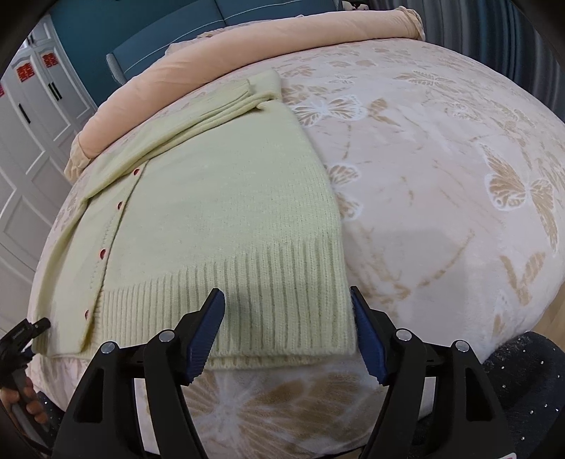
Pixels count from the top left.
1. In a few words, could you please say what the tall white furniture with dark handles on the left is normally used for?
Storing clothes and belongings
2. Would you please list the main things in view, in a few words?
Bed, knitted cardigan, rolled peach fabric, curtain
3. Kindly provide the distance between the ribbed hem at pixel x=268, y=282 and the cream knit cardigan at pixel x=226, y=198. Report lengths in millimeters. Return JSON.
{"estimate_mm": 88}
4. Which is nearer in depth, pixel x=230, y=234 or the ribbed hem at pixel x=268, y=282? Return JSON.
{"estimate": "ribbed hem at pixel x=268, y=282"}
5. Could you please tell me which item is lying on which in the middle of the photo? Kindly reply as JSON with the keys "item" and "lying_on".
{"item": "pale green knitted cardigan", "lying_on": "bed with a patterned cover"}
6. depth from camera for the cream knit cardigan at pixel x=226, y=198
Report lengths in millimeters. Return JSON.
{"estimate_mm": 176}
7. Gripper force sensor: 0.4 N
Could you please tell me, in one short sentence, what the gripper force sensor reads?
The gripper force sensor reads 0.4 N.
